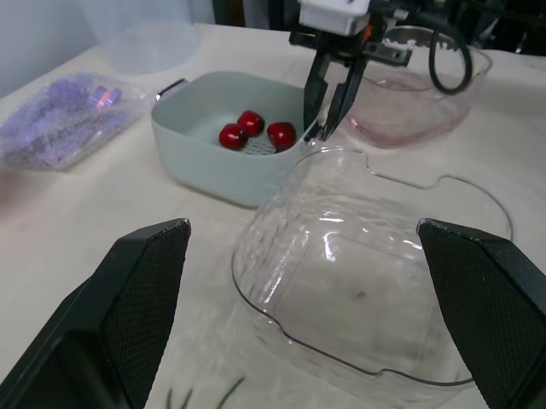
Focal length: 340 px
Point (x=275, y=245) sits twenty-nine centimetres from the camera.
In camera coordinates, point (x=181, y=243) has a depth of nine centimetres.
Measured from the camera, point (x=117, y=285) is six centimetres away.
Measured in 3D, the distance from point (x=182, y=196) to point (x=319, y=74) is eighteen centimetres.
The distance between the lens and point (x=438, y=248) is nine centimetres.
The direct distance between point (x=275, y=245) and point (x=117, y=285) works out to twenty-three centimetres.
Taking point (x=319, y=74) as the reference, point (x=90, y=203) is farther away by six centimetres.
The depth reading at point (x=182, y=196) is thirty-four centimetres.
